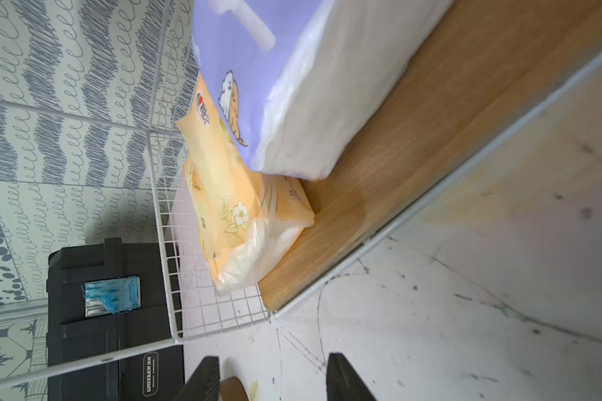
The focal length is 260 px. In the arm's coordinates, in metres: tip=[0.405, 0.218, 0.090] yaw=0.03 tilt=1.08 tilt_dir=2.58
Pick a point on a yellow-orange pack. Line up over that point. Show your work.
Yellow-orange pack: pixel (232, 197)
Spot straight below the gripper: (387, 331)
Offset right in the image ≈ -0.061 m
Offset up in the image ≈ 0.068 m
Image right, in the arm's axes = (cos(yaw), sin(yaw)) = (cos(0.03), sin(0.03)) = (1.000, 0.030)
Image up, in the arm's axes = (-sin(yaw), cos(yaw)) = (-0.030, 1.000)
Move = offset right * image right + offset up * image up = -0.061 * (1.000, 0.030) + 0.068 * (-0.030, 1.000) = (-0.063, 0.066) m
Goal = tip + move = (0.405, 0.218) + (-0.063, 0.066) = (0.342, 0.284) m
Length of the move = sqrt((-0.063)^2 + 0.066^2) = 0.091 m
Lined up already (within 0.02 m)? 0.091 >= 0.02, so no
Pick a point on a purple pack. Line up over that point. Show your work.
Purple pack: pixel (264, 70)
Spot straight below the gripper: (387, 331)
Offset right in the image ≈ 0.002 m
Offset up in the image ≈ 0.104 m
Image right, in the arm's axes = (cos(yaw), sin(yaw)) = (cos(0.03), sin(0.03)) = (1.000, 0.030)
Image up, in the arm's axes = (-sin(yaw), cos(yaw)) = (-0.030, 1.000)
Move = offset right * image right + offset up * image up = 0.002 * (1.000, 0.030) + 0.104 * (-0.030, 1.000) = (-0.001, 0.104) m
Goal = tip + move = (0.405, 0.218) + (-0.001, 0.104) = (0.404, 0.322) m
Length of the move = sqrt((-0.001)^2 + 0.104^2) = 0.104 m
Lined up already (within 0.02 m)? 0.104 >= 0.02, so no
